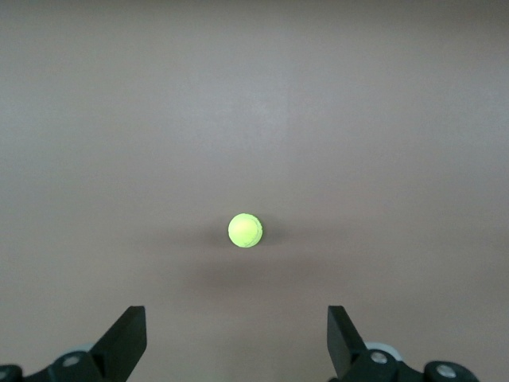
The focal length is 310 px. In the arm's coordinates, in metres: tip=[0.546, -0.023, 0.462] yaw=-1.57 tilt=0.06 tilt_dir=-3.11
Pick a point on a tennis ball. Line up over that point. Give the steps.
Tennis ball: at (244, 228)
Where the gripper would land: (251, 191)
Error right in the image ≈ -0.014 m
Error up in the image ≈ -0.063 m
Image right, in the arm's axes = (cos(yaw), sin(yaw)) = (cos(-1.57), sin(-1.57)) = (0.001, -1.000)
Image up, in the arm's axes = (-sin(yaw), cos(yaw)) = (1.000, 0.001)
Move = error right * image right + error up * image up = -0.014 * (0.001, -1.000) + (-0.063) * (1.000, 0.001) = (-0.063, 0.014) m
Target = tip + move = (0.546, -0.023) + (-0.063, 0.014) = (0.483, -0.009) m
Length of the move = sqrt((-0.063)^2 + 0.014^2) = 0.065 m
Lined up before the move (within 0.02 m)? 0.065 >= 0.02, so no
